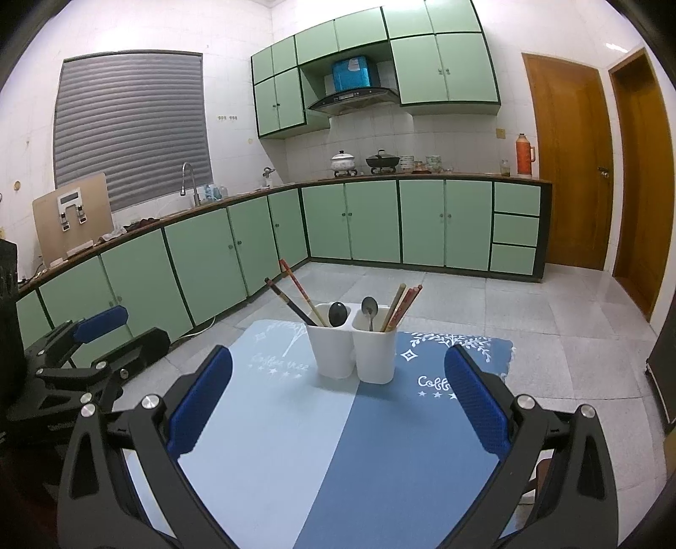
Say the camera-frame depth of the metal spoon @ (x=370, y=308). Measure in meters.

Depth: 0.429 m.

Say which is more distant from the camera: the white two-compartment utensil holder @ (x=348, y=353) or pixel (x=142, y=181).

My answer is pixel (x=142, y=181).

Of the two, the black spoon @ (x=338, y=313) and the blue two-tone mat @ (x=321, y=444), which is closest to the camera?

The blue two-tone mat, by the look of it.

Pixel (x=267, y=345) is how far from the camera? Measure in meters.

0.561 m or so.

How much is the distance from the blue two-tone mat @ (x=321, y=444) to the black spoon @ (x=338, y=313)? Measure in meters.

My estimate is 0.224 m.

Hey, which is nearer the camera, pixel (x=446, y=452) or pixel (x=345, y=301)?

Pixel (x=446, y=452) is closest.

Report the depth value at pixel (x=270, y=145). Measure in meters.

Close to 2.577 m.

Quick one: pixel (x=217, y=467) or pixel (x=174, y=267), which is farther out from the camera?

Pixel (x=174, y=267) lies farther out.

